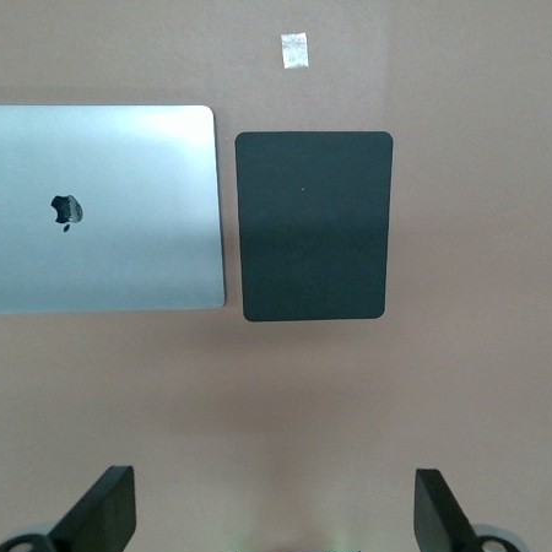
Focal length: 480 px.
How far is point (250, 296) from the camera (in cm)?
53.7
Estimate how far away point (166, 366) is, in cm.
55.9
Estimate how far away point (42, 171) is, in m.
0.473
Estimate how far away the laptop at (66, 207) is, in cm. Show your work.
True span ~ 21.3 cm
Edges: (66, 106), (66, 310)
Span in the image = 310 - 106 = 204 px
Depth = focal length * true span / span in the image = 480 * 21.3 / 204 = 50.1 cm
